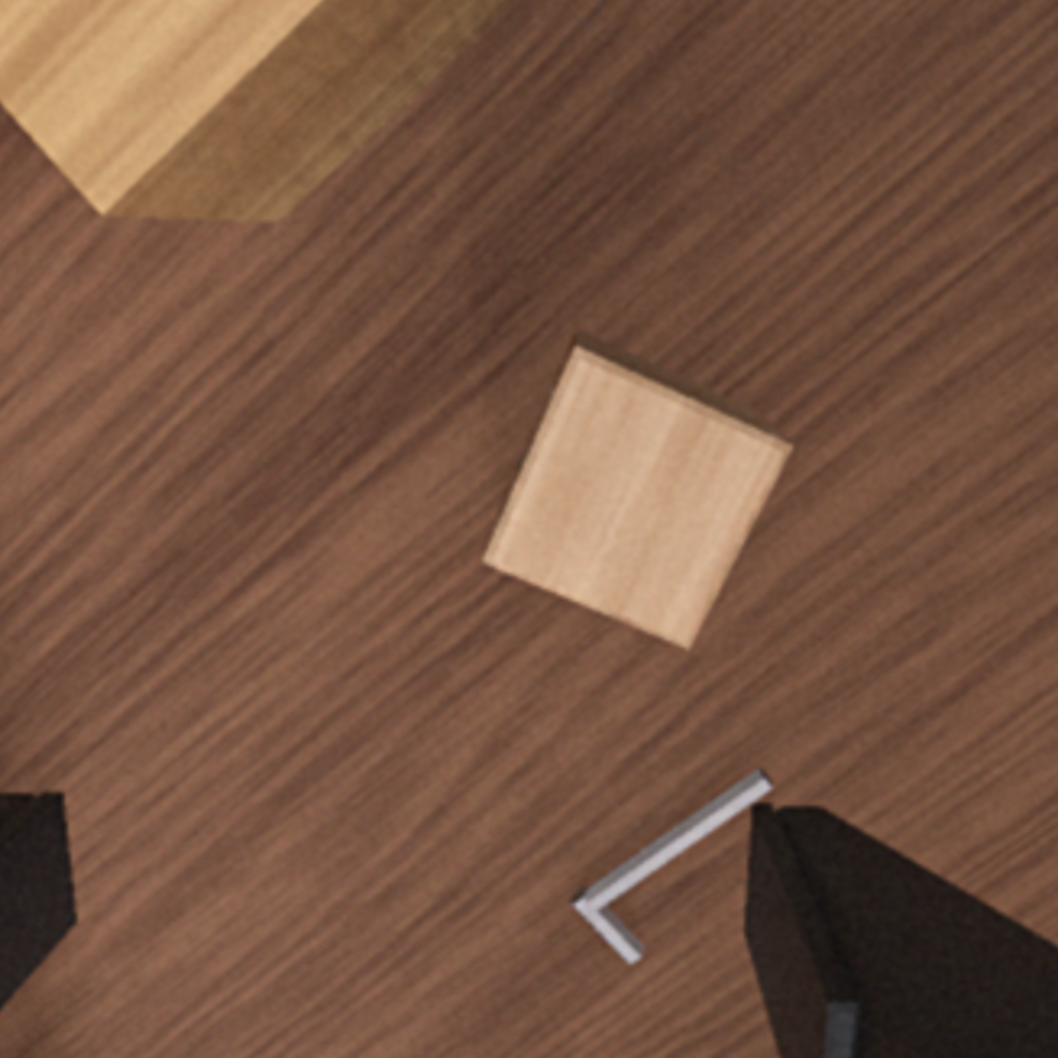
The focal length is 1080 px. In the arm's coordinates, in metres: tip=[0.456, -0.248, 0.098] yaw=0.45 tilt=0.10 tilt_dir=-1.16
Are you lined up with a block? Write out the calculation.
Block: at (635, 490)
Where the gripper would land: (460, 680)
Gap right in the picture ≈ 0.022 m
Gap up in the picture ≈ 0.034 m
Picture right, in the arm's axes = (cos(yaw), sin(yaw)) = (cos(0.45), sin(0.45)) = (0.900, 0.435)
Picture up, in the arm's axes = (-sin(yaw), cos(yaw)) = (-0.435, 0.900)
Move = gap right * picture right + gap up * picture up = 0.022 * (0.900, 0.435) + 0.034 * (-0.435, 0.900) = (0.005, 0.040) m
Goal = tip + move = (0.456, -0.248) + (0.005, 0.040) = (0.461, -0.208) m
Distance to move = sqrt(0.005^2 + 0.040^2) = 0.040 m
Lined up (within 0.02 m)? 0.040 >= 0.02, so no
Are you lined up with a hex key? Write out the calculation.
Hex key: at (658, 855)
Where the gripper would land: (460, 680)
Gap right in the picture ≈ 0.029 m
Gap up in the picture ≈ -0.025 m
Picture right, in the arm's axes = (cos(yaw), sin(yaw)) = (cos(0.45), sin(0.45)) = (0.900, 0.435)
Picture up, in the arm's axes = (-sin(yaw), cos(yaw)) = (-0.435, 0.900)
Move = gap right * picture right + gap up * picture up = 0.029 * (0.900, 0.435) + (-0.025) * (-0.435, 0.900) = (0.037, -0.010) m
Goal = tip + move = (0.456, -0.248) + (0.037, -0.010) = (0.493, -0.258) m
Distance to move = sqrt(0.037^2 + (-0.010)^2) = 0.038 m
Lined up (within 0.02 m)? 0.038 >= 0.02, so no
